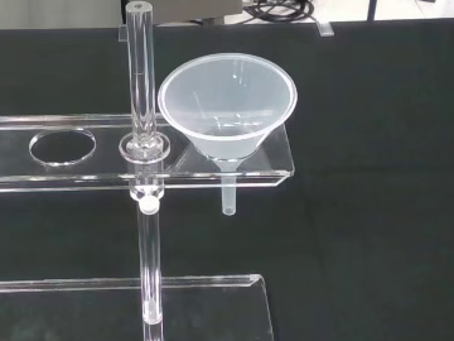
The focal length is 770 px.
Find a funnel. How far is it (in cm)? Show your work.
Position in the image: (227, 114)
Edge pixels: (161, 88), (261, 146)
Apparent span = sqrt((261 - 161)^2 + (146 - 88)^2) = 116 px
True span: about 7.8 cm
Distance = focal length * true span / apparent span = 770 * 7.8 / 116 = 51.8 cm
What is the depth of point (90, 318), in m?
0.650
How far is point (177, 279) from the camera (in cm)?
68.6
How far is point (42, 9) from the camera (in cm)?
195.6
